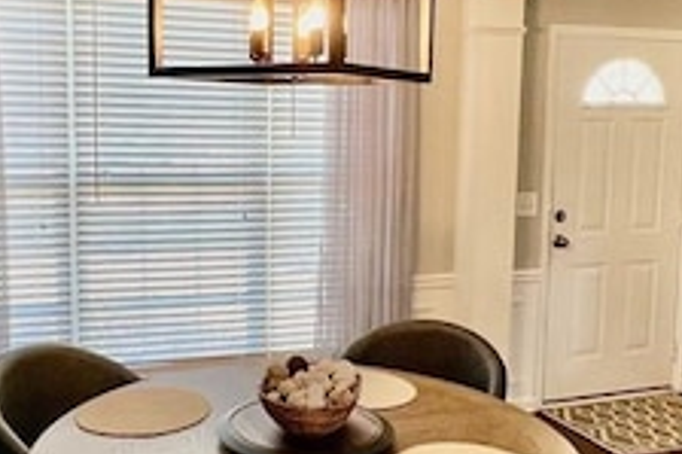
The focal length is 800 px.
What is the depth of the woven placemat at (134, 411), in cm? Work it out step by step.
Edges: (75, 412), (211, 412)
Actual size ~ 36.6 cm
Apparent size = 211 - 75 = 136 px
Depth = focal length * actual size / apparent size = 800 * 36.6 / 136 = 215.3 cm
